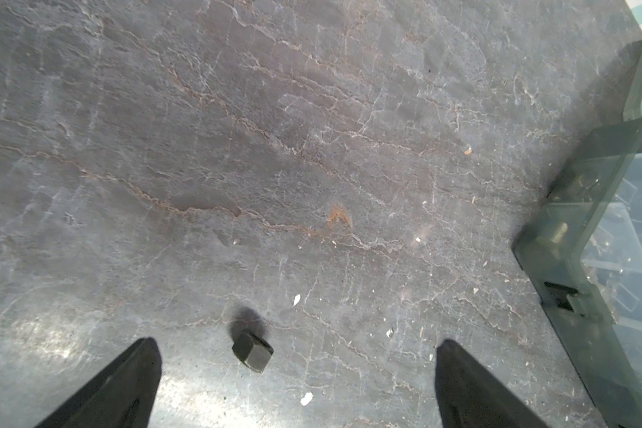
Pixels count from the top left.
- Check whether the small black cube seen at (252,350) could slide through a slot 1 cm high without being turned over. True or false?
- false
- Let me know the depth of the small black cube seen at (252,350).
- around 15.4 cm
